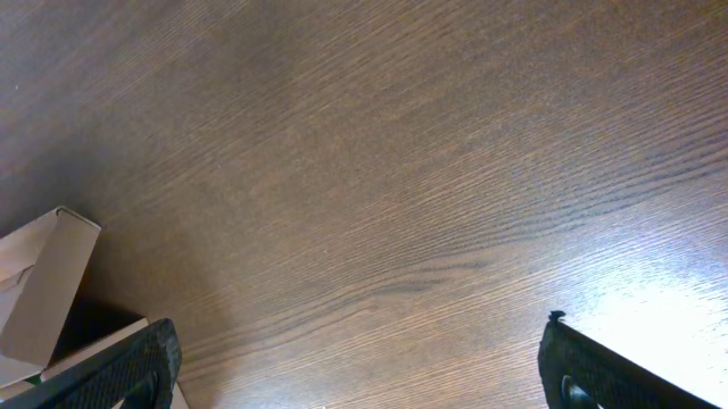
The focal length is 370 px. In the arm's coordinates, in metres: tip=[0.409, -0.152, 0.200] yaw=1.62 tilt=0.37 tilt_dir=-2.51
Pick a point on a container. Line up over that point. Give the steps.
Container: pixel (41, 283)
Where the gripper would land: (416, 216)
Gap right in the image: about -0.291 m
Gap up in the image: about -0.055 m
Image right, in the arm's axes = (cos(yaw), sin(yaw)) = (cos(1.62), sin(1.62)) = (-0.049, 0.999)
Image up, in the arm's axes = (-sin(yaw), cos(yaw)) = (-0.999, -0.049)
Move = gap right * image right + gap up * image up = -0.291 * (-0.049, 0.999) + (-0.055) * (-0.999, -0.049) = (0.069, -0.288) m
Goal = tip + move = (0.409, -0.152) + (0.069, -0.288) = (0.478, -0.440) m
Distance to move = sqrt(0.069^2 + (-0.288)^2) = 0.296 m
Lined up before moving (within 0.02 m)? 0.296 >= 0.02, so no
